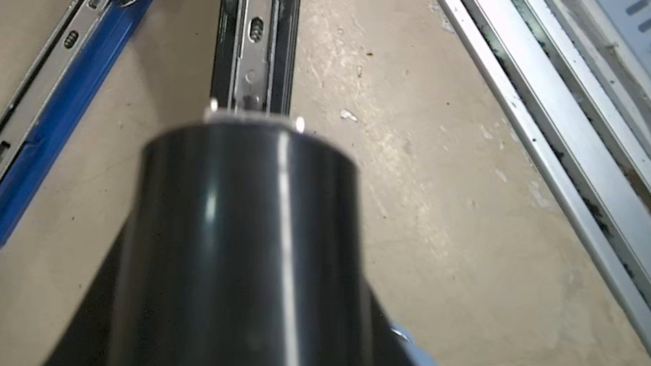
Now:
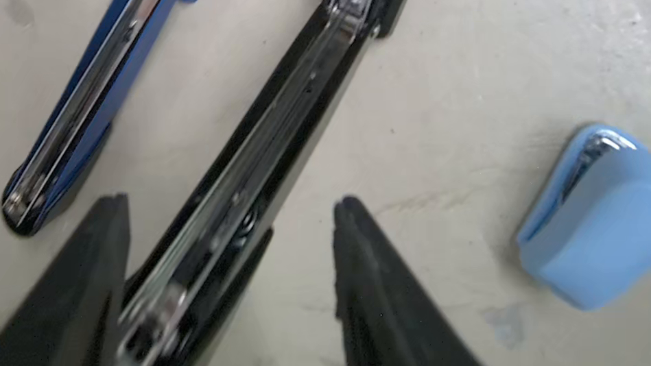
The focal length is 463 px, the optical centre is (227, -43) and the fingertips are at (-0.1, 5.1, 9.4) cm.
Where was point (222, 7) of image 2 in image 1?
[32, 252]
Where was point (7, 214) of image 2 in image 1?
out of view
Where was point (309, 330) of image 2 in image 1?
out of view
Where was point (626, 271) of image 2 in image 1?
out of view
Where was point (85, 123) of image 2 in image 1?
out of view
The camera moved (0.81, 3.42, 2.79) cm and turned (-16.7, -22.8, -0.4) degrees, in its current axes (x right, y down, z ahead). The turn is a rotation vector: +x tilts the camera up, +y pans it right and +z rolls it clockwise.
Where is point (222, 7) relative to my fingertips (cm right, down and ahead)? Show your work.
In image 1: (32, 252)
Lens distortion: small, but non-square pixels can throw off triangulation
Depth by eye ≈ 23.6 cm
Right of the camera ≈ -0.3 cm
Down from the camera ≈ 2.4 cm
From the fingertips = (right, down, depth) − fingertips = (-0.3, 2.4, 23.6) − (-0.1, 5.1, 9.4) = (-0.2, -2.7, 14.2) cm
Between the fingers? no
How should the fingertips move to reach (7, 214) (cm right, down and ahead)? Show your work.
In image 1: out of view, so can't triangulate
Depth by eye ≈ 23.3 cm
Right of the camera ≈ -11.0 cm
Down from the camera ≈ 12.2 cm
From the fingertips = (right, down, depth) − fingertips = (-11.0, 12.2, 23.3) − (-0.1, 5.1, 9.4) = (-10.9, 7.1, 13.9) cm
Between the fingers? no
